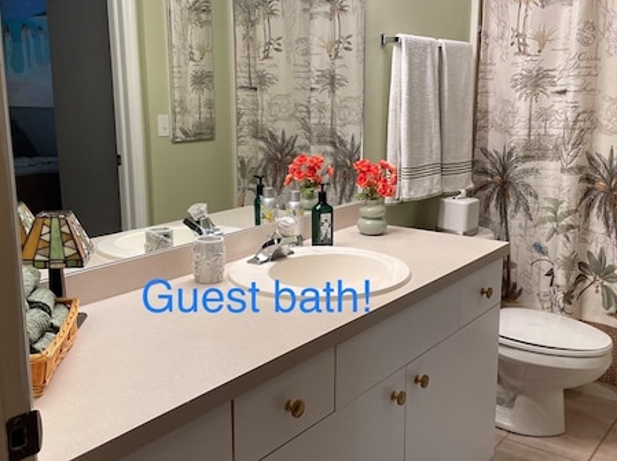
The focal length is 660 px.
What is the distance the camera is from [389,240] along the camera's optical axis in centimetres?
217

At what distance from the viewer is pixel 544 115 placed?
2.76 m

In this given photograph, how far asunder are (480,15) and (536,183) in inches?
30.9

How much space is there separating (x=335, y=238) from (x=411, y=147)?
501mm

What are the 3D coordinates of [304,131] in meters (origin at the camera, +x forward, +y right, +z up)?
(2.18, -0.01, 0.33)

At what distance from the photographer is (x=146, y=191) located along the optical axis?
169 centimetres

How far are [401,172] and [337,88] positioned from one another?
1.34ft

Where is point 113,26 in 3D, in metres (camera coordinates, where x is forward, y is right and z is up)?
(1.57, -0.46, 0.48)

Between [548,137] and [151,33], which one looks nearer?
[151,33]

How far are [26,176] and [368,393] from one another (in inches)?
35.2

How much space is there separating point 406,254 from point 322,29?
2.67ft

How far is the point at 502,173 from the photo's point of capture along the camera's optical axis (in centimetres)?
293

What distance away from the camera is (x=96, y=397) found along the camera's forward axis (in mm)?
1061

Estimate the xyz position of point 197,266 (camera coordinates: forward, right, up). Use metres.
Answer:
(1.68, -0.28, -0.09)

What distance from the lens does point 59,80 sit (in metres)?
1.44

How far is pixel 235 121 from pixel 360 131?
60 centimetres

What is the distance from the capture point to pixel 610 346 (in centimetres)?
245

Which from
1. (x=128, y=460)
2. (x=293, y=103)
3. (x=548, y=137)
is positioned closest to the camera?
(x=128, y=460)

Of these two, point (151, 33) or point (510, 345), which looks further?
point (510, 345)

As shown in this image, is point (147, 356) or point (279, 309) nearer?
point (147, 356)

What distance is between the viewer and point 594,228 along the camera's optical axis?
275 cm

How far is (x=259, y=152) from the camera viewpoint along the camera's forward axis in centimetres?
203

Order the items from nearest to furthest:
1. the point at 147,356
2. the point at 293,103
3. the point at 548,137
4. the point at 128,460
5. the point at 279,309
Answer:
1. the point at 128,460
2. the point at 147,356
3. the point at 279,309
4. the point at 293,103
5. the point at 548,137
